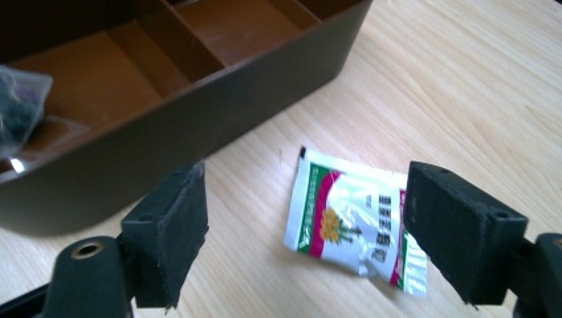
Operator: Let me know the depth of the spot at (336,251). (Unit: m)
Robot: 0.148 meters or so.
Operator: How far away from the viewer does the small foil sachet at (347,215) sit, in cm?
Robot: About 16.6 centimeters from the camera.
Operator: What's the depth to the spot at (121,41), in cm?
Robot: That's 19.9 centimeters.
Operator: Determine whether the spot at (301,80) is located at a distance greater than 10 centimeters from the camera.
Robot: Yes.
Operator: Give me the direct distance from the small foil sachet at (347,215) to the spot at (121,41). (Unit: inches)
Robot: They're about 7.5 inches apart.
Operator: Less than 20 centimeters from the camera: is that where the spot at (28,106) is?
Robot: Yes.
